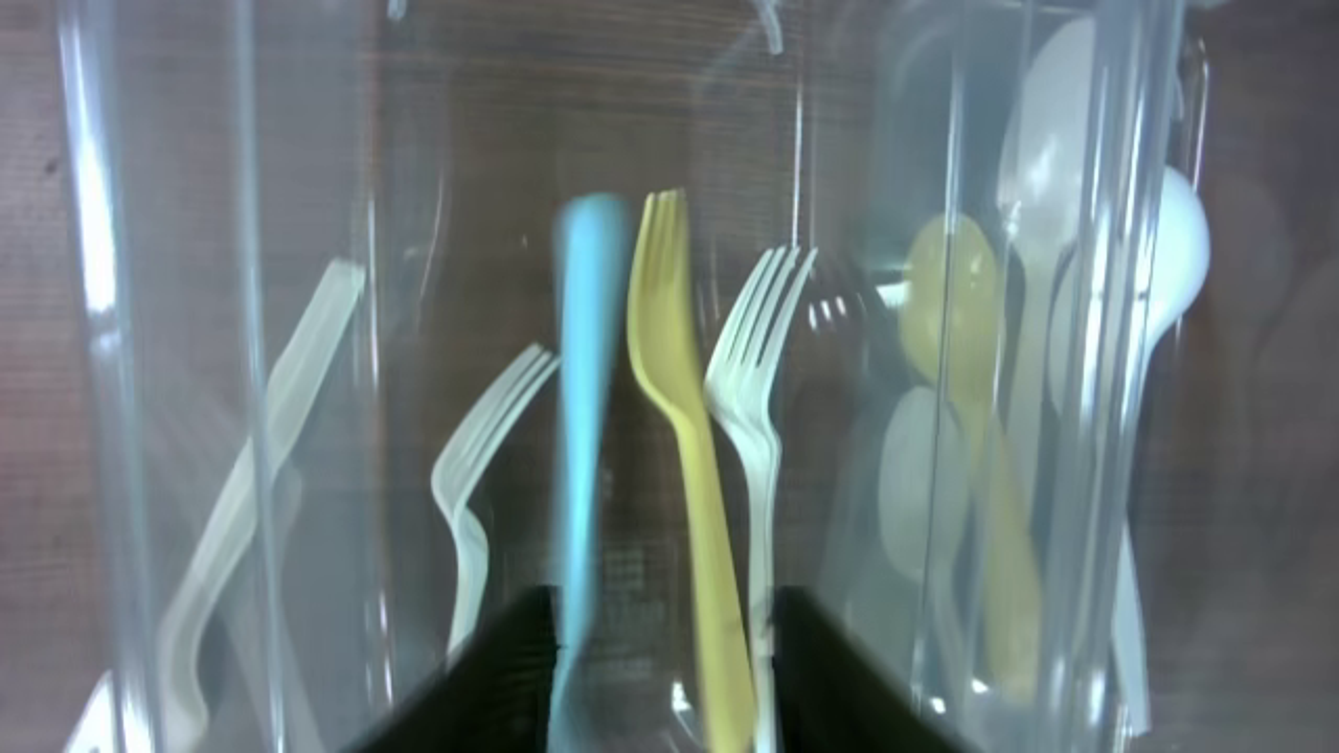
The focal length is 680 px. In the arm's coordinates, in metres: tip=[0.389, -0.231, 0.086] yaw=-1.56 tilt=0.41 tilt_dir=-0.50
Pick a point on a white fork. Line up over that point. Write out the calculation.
White fork: at (741, 369)
Spot straight below the gripper: (592, 467)
Offset right in the image ≈ 0.042 m
Offset up in the image ≈ 0.027 m
Image right, in the arm's axes = (cos(yaw), sin(yaw)) = (cos(-1.56), sin(-1.56)) = (0.011, -1.000)
Image up, in the arm's axes = (-sin(yaw), cos(yaw)) = (1.000, 0.011)
Move = offset right * image right + offset up * image up = 0.042 * (0.011, -1.000) + 0.027 * (1.000, 0.011) = (0.027, -0.042) m
New position = tip + move = (0.389, -0.231) + (0.027, -0.042) = (0.416, -0.273) m
Length of the move = sqrt(0.027^2 + (-0.042)^2) = 0.050 m
Lined up before the move (within 0.02 m)? 0.050 >= 0.02, so no
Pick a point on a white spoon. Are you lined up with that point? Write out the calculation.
White spoon: at (1164, 302)
Spot straight below the gripper: (592, 467)
Offset right in the image ≈ 0.181 m
Offset up in the image ≈ 0.048 m
Image right, in the arm's axes = (cos(yaw), sin(yaw)) = (cos(-1.56), sin(-1.56)) = (0.011, -1.000)
Image up, in the arm's axes = (-sin(yaw), cos(yaw)) = (1.000, 0.011)
Move = offset right * image right + offset up * image up = 0.181 * (0.011, -1.000) + 0.048 * (1.000, 0.011) = (0.050, -0.180) m
New position = tip + move = (0.389, -0.231) + (0.050, -0.180) = (0.439, -0.411) m
Length of the move = sqrt(0.050^2 + (-0.180)^2) = 0.187 m
Lined up (within 0.02 m)? 0.187 >= 0.02, so no
